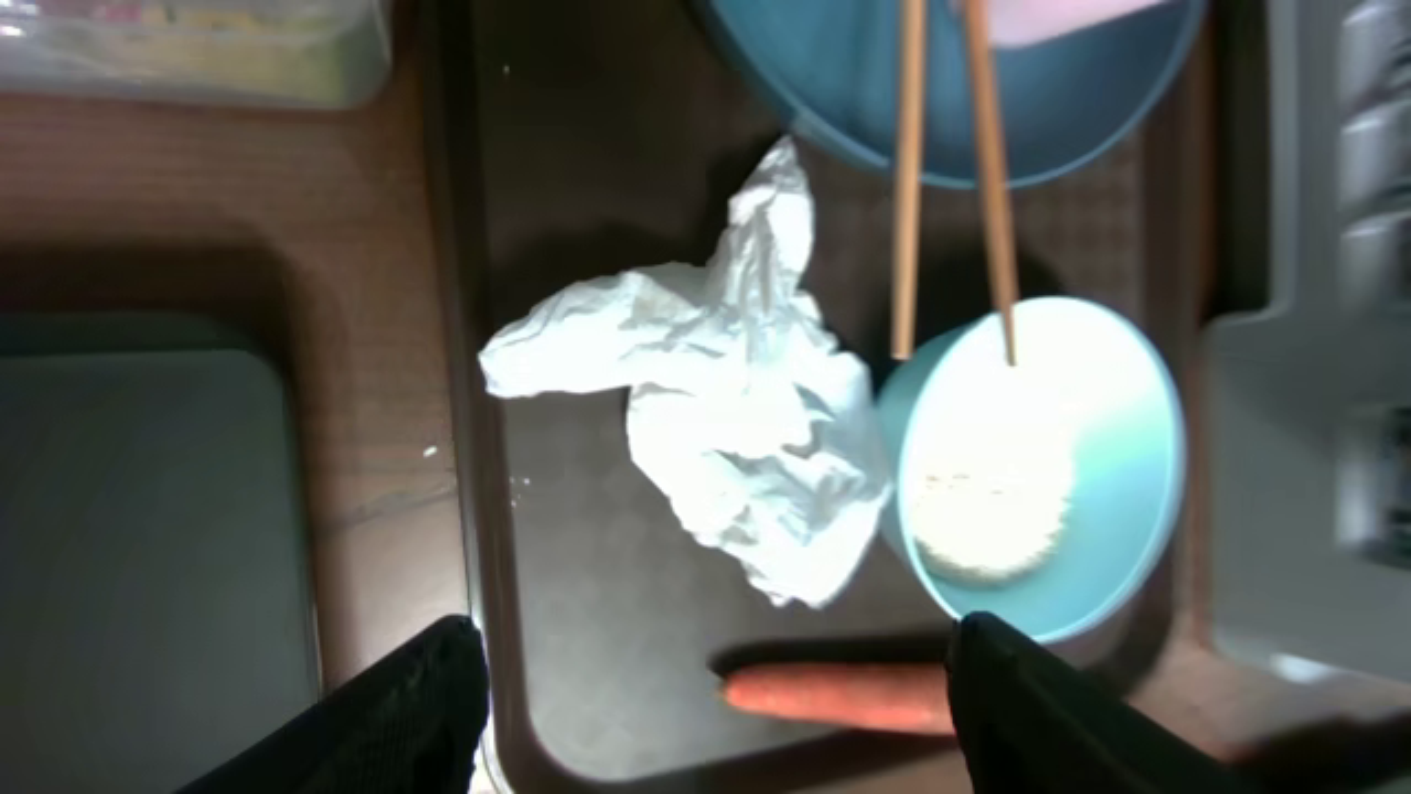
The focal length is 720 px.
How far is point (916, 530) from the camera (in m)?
0.266
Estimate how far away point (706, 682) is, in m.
0.262
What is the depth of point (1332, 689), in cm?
37.7
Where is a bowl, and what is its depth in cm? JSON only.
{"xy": [1105, 384], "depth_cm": 26.7}
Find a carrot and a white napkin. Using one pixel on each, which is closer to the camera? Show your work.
Carrot: pixel (860, 695), depth ≈ 26.0 cm
White napkin: pixel (752, 422), depth ≈ 22.6 cm
Depths: 22.6 < 26.0
Closer: white napkin
